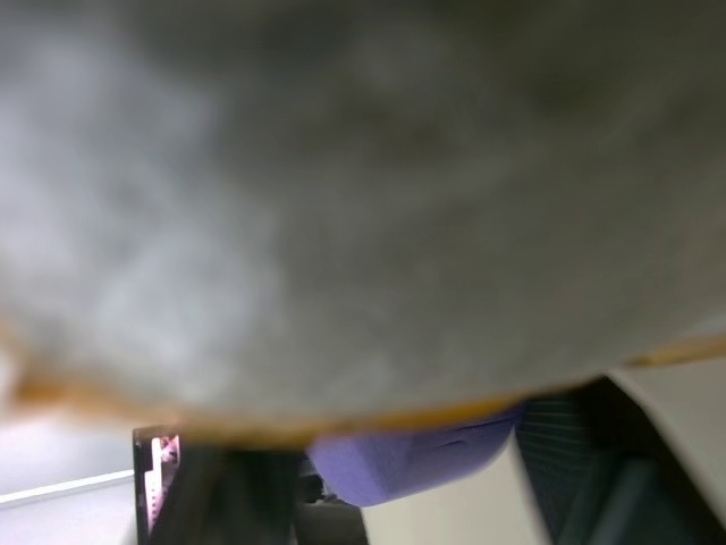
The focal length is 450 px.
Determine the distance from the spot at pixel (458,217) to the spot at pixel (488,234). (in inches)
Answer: 0.2 inches
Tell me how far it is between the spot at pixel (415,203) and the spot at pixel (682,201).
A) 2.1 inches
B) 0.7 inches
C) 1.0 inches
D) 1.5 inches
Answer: D
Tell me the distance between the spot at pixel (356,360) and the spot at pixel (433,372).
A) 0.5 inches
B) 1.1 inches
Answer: A
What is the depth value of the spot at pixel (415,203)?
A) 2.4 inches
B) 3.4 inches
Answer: A
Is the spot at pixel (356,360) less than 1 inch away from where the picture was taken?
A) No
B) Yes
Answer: A
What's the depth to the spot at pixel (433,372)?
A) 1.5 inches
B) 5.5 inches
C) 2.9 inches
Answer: C
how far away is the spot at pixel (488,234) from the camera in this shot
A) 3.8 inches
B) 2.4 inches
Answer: B
